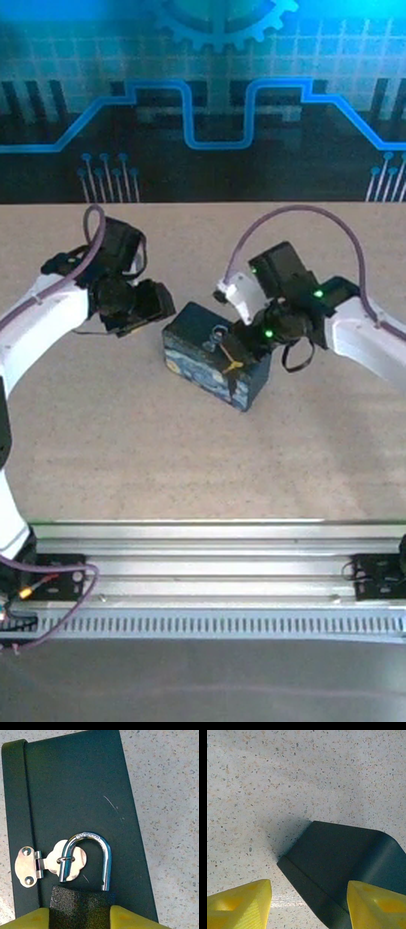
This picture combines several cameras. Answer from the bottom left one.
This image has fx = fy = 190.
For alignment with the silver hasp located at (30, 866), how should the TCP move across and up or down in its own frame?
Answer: Left 2.9 centimetres and up 1.3 centimetres
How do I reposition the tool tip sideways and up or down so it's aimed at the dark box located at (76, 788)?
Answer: Left 0.2 centimetres and up 5.3 centimetres
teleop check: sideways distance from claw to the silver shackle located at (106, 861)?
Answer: Right 1.5 centimetres
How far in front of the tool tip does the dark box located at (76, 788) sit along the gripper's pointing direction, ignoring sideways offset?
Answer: 5.4 centimetres
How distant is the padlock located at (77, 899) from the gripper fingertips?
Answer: 1.0 centimetres
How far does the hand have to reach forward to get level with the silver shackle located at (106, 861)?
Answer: 2.3 centimetres
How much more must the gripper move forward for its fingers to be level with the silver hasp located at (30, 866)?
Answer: 2.8 centimetres
